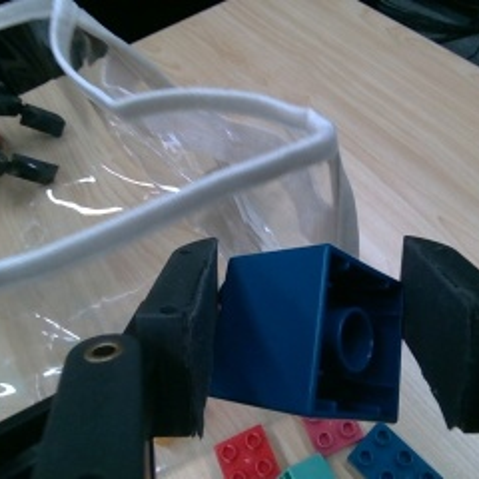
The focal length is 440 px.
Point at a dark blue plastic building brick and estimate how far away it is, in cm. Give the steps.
Location: (310, 322)
Edges: (302, 414), (316, 246)
Size in the image = √((316 − 302)² + (414 − 246)²) = 169 px
Actual size ≈ 3.2 cm
Depth = focal length × actual size / size in the image = 440 × 3.2 / 169 = 8.3 cm
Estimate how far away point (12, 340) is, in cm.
32.9
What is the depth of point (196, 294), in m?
0.078
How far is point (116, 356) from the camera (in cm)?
6.5
